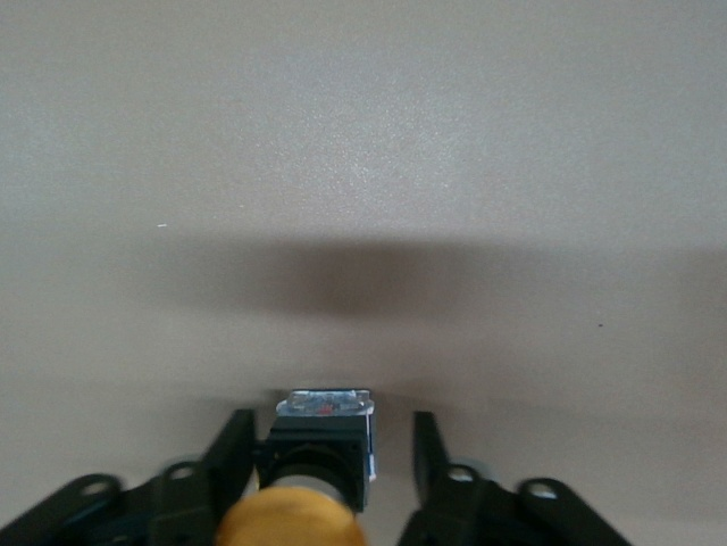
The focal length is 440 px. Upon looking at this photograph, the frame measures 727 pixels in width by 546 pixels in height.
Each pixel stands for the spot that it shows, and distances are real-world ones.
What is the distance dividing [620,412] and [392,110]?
0.150m

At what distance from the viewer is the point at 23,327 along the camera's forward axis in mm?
185

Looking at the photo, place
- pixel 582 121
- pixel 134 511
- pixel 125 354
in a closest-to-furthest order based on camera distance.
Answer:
pixel 134 511 → pixel 582 121 → pixel 125 354

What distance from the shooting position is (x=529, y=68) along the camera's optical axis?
162 mm

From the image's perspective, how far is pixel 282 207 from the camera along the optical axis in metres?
0.173

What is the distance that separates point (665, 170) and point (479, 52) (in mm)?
82

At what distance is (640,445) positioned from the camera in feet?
0.583

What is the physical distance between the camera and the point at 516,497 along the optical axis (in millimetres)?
108

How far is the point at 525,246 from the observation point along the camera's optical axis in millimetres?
170

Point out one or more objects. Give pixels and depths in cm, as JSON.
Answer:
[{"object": "yellow button", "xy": [297, 516], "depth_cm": 10.3}]

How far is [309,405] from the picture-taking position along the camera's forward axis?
16.9 cm

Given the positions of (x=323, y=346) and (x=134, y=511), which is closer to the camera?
(x=134, y=511)

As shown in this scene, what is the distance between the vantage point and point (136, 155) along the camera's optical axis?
0.173 m

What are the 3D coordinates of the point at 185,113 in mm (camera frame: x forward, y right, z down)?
(170, -70, -63)

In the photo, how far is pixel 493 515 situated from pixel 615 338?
102mm

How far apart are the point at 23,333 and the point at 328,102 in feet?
0.528

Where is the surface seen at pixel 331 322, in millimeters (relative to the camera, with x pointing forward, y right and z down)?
(178, -14, 19)

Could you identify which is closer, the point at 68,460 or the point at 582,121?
the point at 582,121
